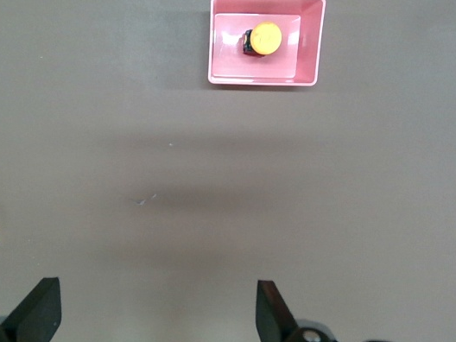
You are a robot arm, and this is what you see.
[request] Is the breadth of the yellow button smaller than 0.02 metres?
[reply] No
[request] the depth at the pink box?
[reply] 0.502 metres
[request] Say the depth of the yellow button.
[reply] 0.409 metres
